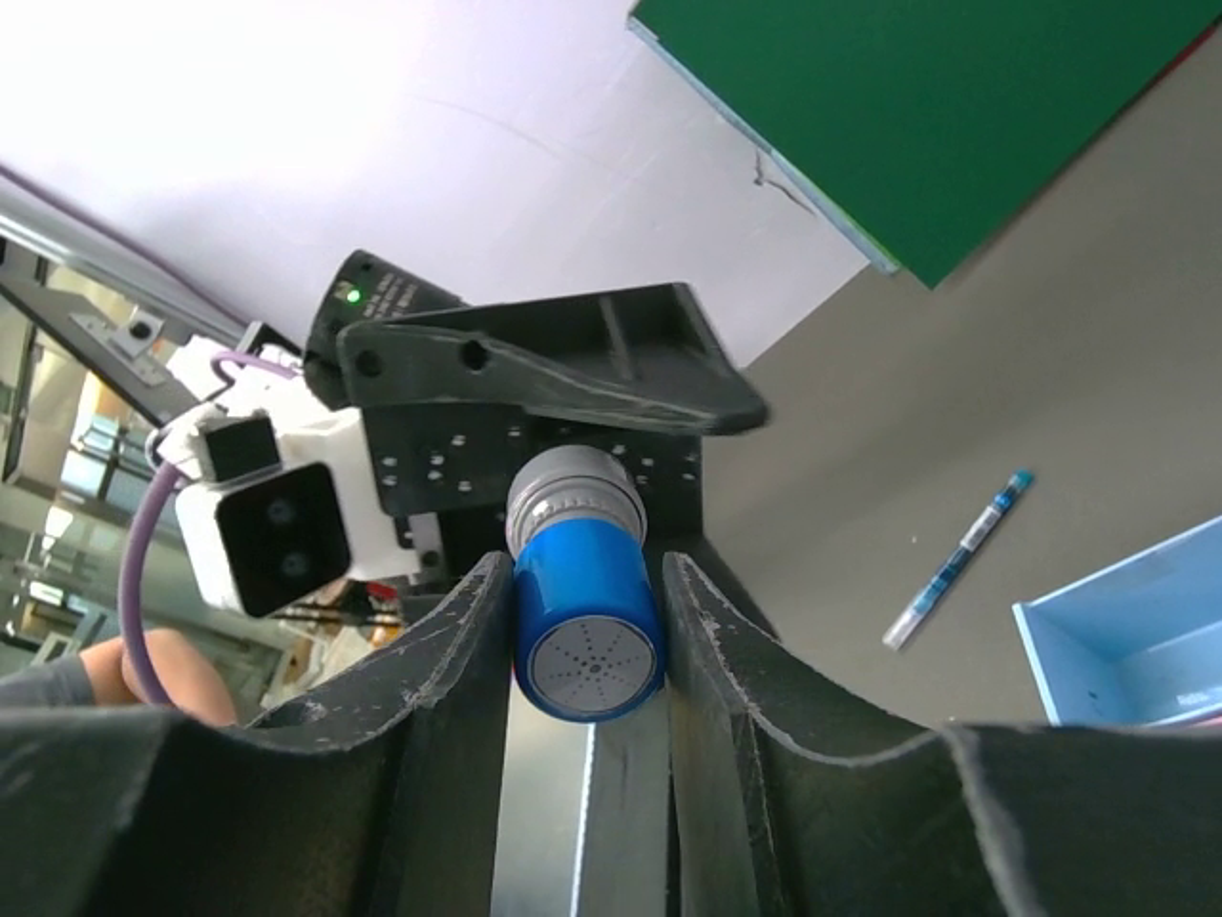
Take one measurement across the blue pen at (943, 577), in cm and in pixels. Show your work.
True span ≈ 14.3 cm
Opposite edges: (889, 646), (1028, 472)
Apparent span = √((1028 - 889)² + (646 - 472)²) = 223 px
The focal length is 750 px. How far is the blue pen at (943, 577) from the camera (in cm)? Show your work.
Depth = focal length · true span / apparent span = 750 · 14.3 / 223 = 48.1 cm
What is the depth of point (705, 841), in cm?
7.5
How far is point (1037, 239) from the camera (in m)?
0.551
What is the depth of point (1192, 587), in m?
0.334
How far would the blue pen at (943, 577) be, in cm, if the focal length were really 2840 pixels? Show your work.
Depth = focal length · true span / apparent span = 2840 · 14.3 / 223 = 182.1 cm
